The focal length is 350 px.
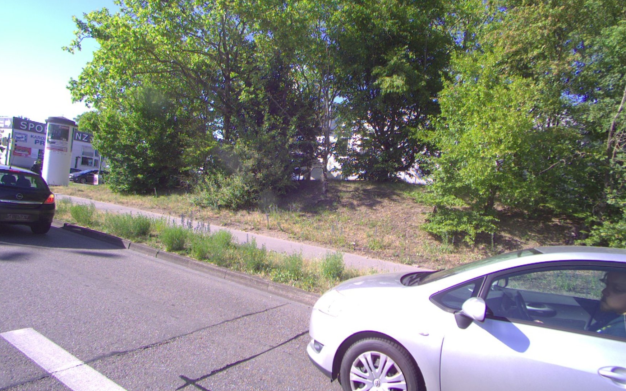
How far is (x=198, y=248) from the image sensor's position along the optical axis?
704cm

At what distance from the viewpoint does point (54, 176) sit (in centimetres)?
2101

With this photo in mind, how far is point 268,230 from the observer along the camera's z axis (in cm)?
1168

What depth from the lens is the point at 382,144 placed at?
16.5 m

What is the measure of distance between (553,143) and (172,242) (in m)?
9.60

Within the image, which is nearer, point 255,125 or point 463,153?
point 463,153

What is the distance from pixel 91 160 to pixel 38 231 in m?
61.9

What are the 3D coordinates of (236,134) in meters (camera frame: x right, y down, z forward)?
(-3.54, -2.69, 16.33)

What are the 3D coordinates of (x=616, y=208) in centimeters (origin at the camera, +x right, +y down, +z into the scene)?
(738, 30, 870)

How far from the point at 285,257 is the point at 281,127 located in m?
9.71

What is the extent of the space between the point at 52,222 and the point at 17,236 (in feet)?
2.52

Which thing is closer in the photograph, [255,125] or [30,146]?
[255,125]

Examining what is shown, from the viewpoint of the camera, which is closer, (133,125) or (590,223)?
(590,223)

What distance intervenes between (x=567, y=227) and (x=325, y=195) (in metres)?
8.03

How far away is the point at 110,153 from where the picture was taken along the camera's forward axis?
17.6 metres

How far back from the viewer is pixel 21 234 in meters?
7.99

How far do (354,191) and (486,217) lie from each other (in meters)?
5.23

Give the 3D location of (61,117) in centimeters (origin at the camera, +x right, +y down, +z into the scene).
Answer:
(-1527, -458, 2150)

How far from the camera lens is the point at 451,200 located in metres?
9.94

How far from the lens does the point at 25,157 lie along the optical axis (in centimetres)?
4673

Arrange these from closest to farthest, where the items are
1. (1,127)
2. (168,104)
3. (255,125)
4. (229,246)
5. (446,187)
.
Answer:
(229,246) → (446,187) → (255,125) → (168,104) → (1,127)

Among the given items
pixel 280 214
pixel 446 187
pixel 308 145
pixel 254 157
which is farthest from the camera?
pixel 308 145

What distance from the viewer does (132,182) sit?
56.6ft
